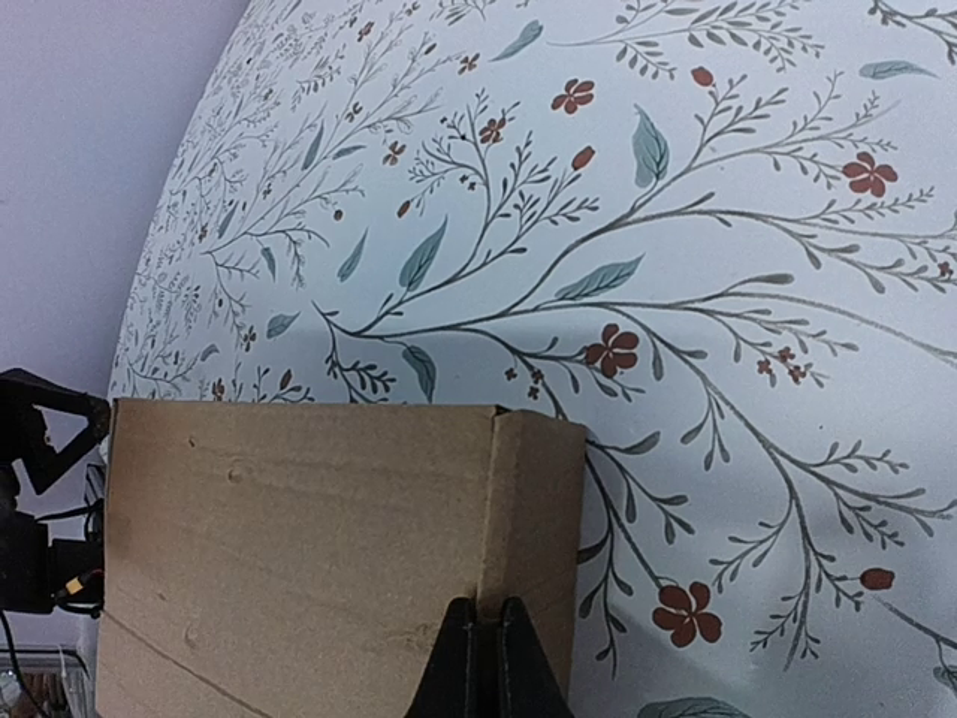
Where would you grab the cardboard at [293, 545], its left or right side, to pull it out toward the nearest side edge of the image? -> Left.
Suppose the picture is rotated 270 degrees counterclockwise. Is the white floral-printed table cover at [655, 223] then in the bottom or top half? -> Bottom.
